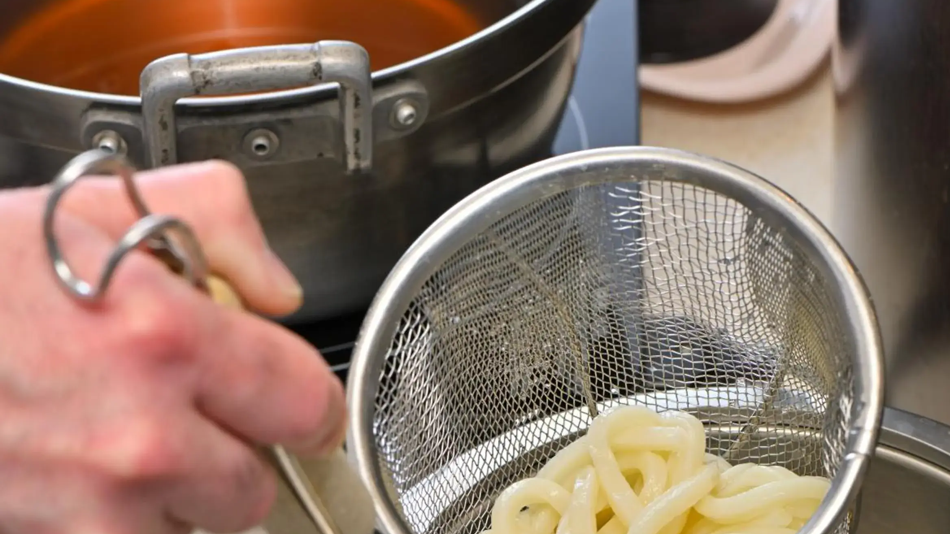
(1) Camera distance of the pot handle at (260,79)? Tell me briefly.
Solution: The camera is 0.803 m from the pot handle at (260,79).
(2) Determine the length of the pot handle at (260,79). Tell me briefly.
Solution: It measures roughly 0.095 m.
